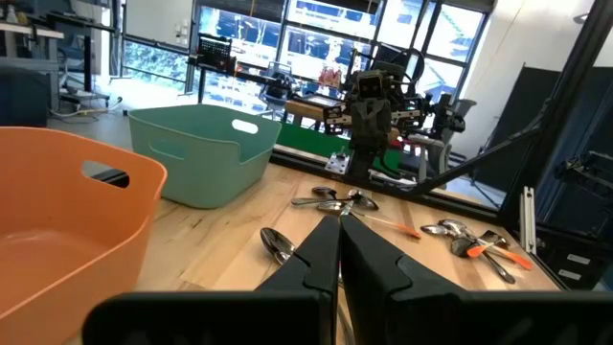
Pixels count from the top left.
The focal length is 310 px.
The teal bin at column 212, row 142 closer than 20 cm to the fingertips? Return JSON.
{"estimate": false}
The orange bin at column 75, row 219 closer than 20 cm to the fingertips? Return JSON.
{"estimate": false}
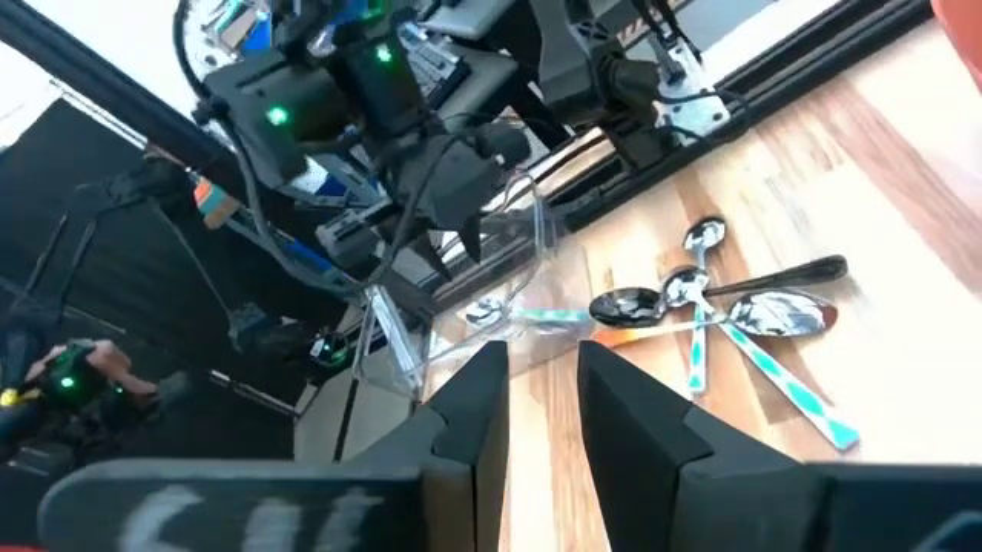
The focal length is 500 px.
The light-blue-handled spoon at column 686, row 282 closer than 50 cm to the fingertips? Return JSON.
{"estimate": true}
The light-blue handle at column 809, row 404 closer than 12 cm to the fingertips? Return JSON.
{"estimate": false}
